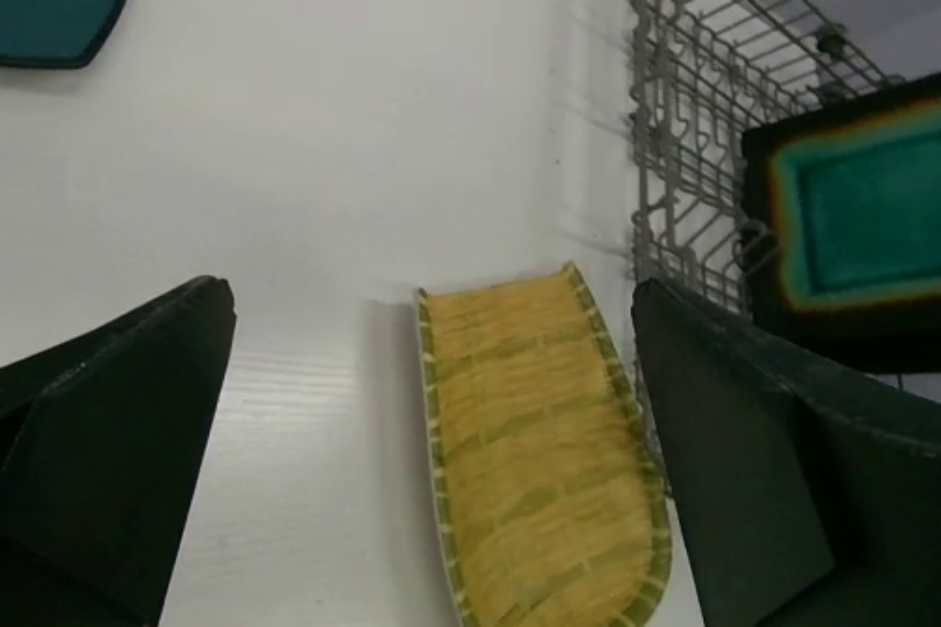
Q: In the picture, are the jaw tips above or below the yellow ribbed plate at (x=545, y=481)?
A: above
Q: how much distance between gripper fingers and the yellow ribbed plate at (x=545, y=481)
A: ~12.2 inches
